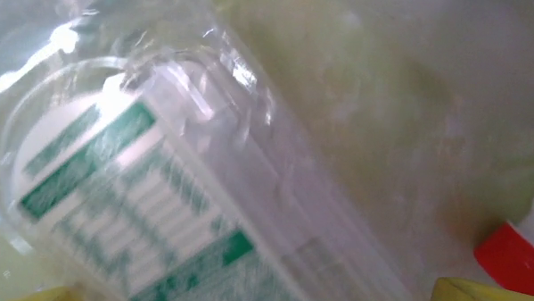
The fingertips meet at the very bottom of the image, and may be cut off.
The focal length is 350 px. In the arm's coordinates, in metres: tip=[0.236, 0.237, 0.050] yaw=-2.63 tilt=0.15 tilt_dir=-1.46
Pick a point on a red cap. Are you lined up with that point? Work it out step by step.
Red cap: at (507, 256)
Where the gripper would land: (250, 234)
Offset right in the image ≈ 0.085 m
Offset up in the image ≈ -0.004 m
Image right, in the arm's axes = (cos(yaw), sin(yaw)) = (cos(-2.63), sin(-2.63)) = (-0.872, -0.490)
Image up, in the arm's axes = (-sin(yaw), cos(yaw)) = (0.490, -0.872)
Move = offset right × image right + offset up × image up = 0.085 × (-0.872, -0.490) + (-0.004) × (0.490, -0.872) = (-0.076, -0.038) m
New position = tip + move = (0.236, 0.237) + (-0.076, -0.038) = (0.160, 0.199) m
Length of the move = √((-0.076)² + (-0.038)²) = 0.085 m
Lined up (within 0.02 m)? 0.085 ≥ 0.02, so no
